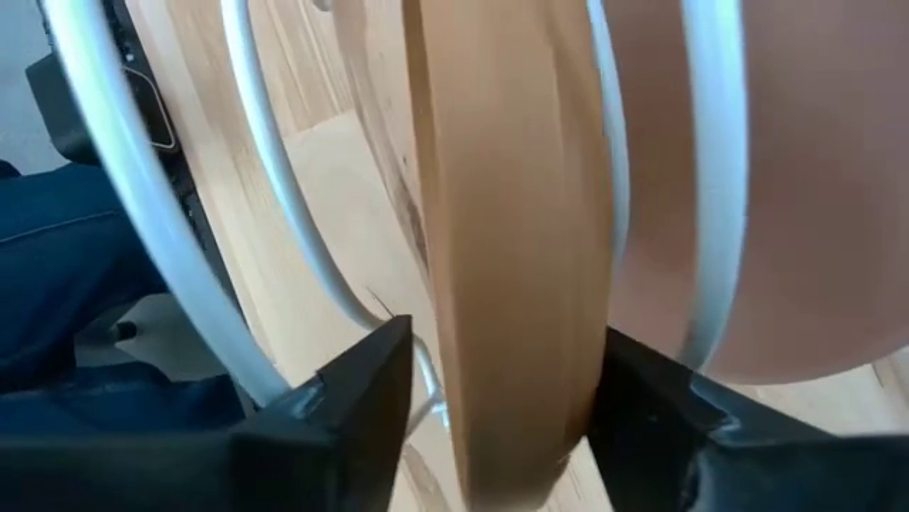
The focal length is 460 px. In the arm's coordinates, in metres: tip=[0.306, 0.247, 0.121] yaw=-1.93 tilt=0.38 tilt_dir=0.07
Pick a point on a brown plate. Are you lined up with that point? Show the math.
Brown plate: pixel (497, 214)
Where the gripper would land: (500, 332)
Error right in the picture ≈ 0.004 m
Error up in the picture ≈ 0.025 m
Picture right, in the arm's axes = (cos(yaw), sin(yaw)) = (cos(-1.93), sin(-1.93)) = (-0.352, -0.936)
Picture up, in the arm's axes = (-sin(yaw), cos(yaw)) = (0.936, -0.352)
Move = error right · picture right + error up · picture up = 0.004 · (-0.352, -0.936) + 0.025 · (0.936, -0.352) = (0.022, -0.013) m
Target = tip + move = (0.306, 0.247) + (0.022, -0.013) = (0.328, 0.234) m
Length of the move = √(0.022² + (-0.013)²) = 0.026 m
Lined up (within 0.02 m)? 0.026 ≥ 0.02, so no
